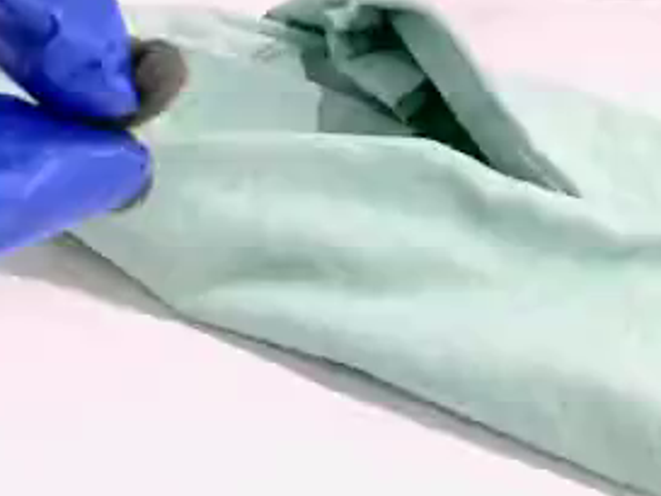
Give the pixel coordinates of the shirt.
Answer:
[587, 291]

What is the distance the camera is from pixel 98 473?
16.9 centimetres

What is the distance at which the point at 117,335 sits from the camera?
199 mm

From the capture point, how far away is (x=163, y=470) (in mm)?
171

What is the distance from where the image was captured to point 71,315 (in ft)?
0.667

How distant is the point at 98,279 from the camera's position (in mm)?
215
